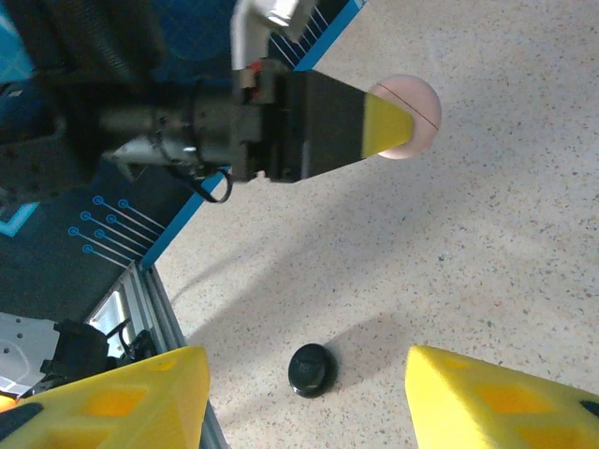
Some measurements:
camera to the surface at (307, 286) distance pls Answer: 41.7 cm
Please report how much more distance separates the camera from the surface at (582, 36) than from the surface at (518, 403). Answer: 29.0 cm
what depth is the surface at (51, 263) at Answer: 67.1 cm
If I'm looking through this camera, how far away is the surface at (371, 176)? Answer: 44.4 cm
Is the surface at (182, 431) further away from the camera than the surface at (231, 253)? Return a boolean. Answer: false
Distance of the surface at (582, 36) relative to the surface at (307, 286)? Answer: 37.8 cm
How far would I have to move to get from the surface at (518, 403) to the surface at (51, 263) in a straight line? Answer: 78.5 cm
